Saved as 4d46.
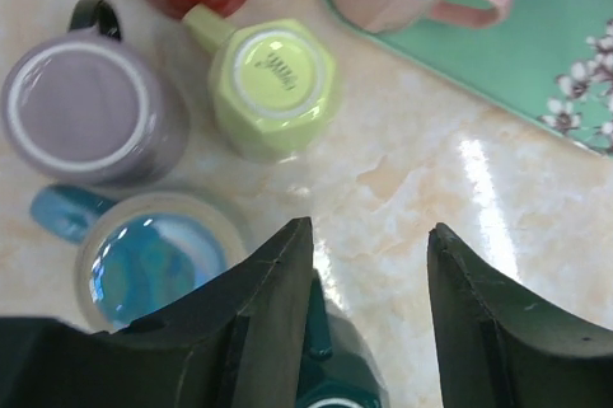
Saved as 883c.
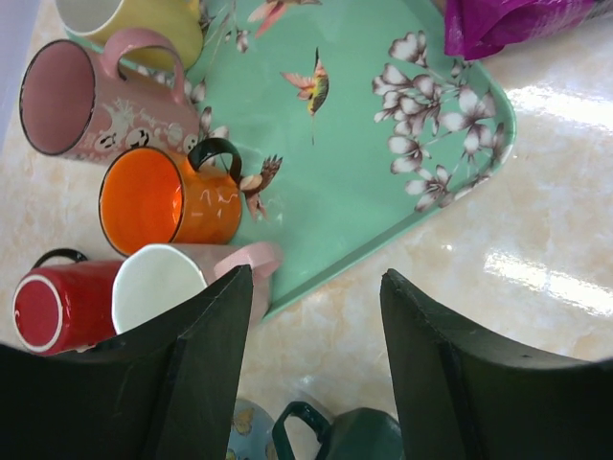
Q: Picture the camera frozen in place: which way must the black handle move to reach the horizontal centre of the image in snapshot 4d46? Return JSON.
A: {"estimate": "right"}
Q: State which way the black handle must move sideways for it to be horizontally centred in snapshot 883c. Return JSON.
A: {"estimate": "right"}
